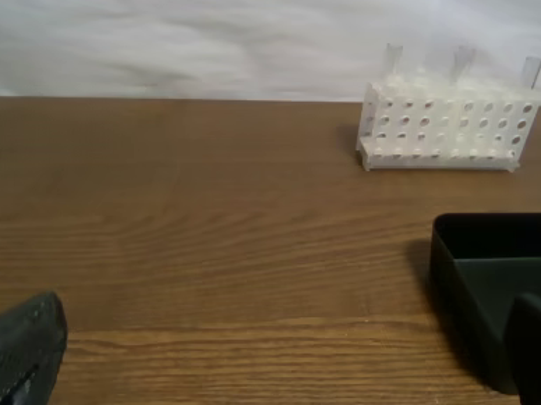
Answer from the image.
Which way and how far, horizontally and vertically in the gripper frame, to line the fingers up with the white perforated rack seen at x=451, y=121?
Right 16.6 cm, down 10.4 cm
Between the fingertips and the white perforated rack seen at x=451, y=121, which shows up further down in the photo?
The fingertips
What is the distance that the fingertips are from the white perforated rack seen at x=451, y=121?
Around 42.3 cm
